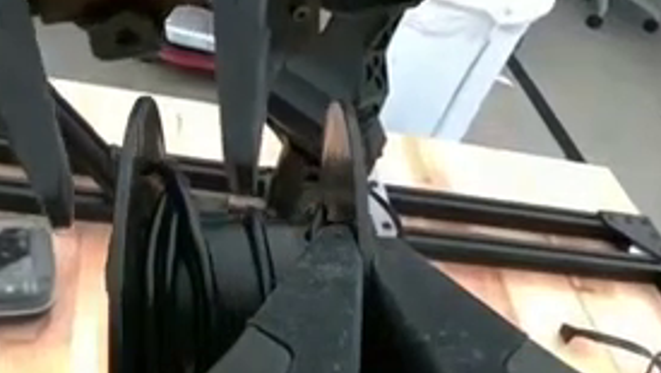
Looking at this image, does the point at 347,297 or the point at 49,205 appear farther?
the point at 49,205

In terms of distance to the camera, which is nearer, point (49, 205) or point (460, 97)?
point (49, 205)

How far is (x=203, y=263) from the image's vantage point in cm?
13.5

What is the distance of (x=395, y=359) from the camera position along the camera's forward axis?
0.279 ft

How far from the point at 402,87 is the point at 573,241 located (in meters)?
1.20

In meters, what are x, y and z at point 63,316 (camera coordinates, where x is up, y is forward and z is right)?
(-0.088, 0.529, -0.183)

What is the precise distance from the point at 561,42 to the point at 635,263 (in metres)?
2.67

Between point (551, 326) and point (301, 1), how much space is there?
55.2cm

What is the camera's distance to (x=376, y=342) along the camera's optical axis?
91 millimetres

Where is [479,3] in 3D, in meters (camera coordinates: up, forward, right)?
(0.411, 1.734, 0.331)

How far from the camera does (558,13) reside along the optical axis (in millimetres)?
3490

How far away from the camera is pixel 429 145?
834mm

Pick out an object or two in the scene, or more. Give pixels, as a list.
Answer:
- thin disc [330, 176]
- small black reel [155, 273]

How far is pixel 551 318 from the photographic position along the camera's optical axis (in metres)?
0.69

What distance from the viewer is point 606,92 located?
3013 millimetres

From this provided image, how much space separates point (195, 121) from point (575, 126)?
2206 millimetres

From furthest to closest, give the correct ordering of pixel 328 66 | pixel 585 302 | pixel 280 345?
1. pixel 585 302
2. pixel 328 66
3. pixel 280 345

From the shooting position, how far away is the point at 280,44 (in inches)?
7.61
